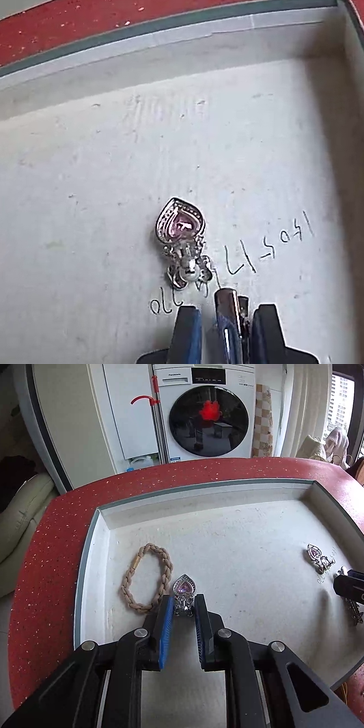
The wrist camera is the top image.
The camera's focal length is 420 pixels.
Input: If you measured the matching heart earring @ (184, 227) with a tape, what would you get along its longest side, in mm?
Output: 33 millimetres.
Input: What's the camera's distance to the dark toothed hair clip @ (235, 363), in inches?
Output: 5 inches.
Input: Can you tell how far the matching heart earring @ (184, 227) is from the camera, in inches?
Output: 6 inches.
